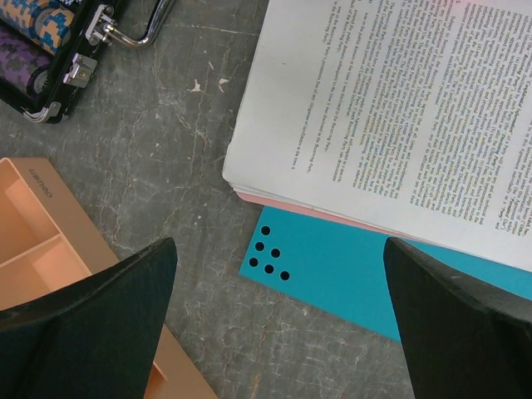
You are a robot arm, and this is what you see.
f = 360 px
Input: Would pulling the peach file rack at x=15, y=240 to the right bring it closer to the centre of the photo?
Output: Yes
Input: To get the peach file rack at x=15, y=240 more centred, should the arm rotate the camera a bit right?
Output: No
